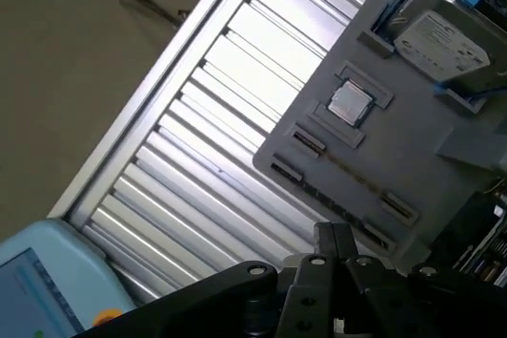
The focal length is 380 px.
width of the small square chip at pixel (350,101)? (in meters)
~0.036 meters
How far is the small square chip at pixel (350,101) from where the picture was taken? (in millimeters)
~357 millimeters
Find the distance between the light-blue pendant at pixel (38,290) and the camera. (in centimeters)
~35.4 centimeters
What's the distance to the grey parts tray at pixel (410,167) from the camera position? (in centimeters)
~37.1 centimeters
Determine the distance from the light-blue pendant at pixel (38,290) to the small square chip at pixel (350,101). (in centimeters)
~34.6 centimeters
